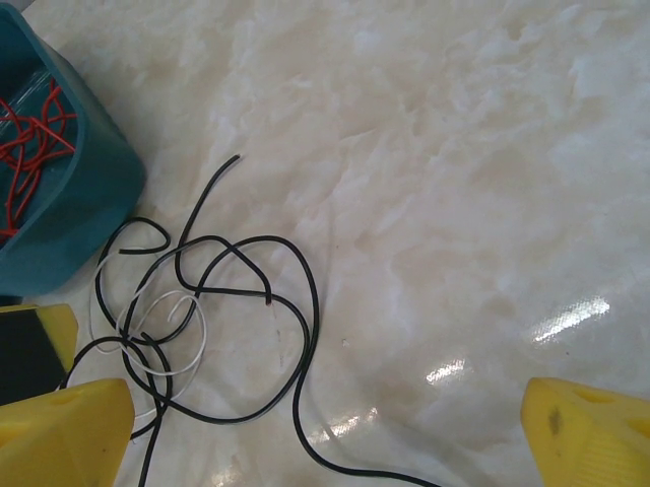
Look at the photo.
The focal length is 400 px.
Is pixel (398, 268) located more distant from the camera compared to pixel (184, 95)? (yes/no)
No

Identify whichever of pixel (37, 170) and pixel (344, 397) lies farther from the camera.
Comparing pixel (37, 170) with pixel (344, 397), the object at greater depth is pixel (37, 170).

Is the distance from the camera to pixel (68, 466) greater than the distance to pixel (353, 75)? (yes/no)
No

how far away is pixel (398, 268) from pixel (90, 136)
The segment joining pixel (90, 136) and pixel (398, 268) has a length of 0.207m.

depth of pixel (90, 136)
The estimated depth of pixel (90, 136) from the camera is 0.249m.

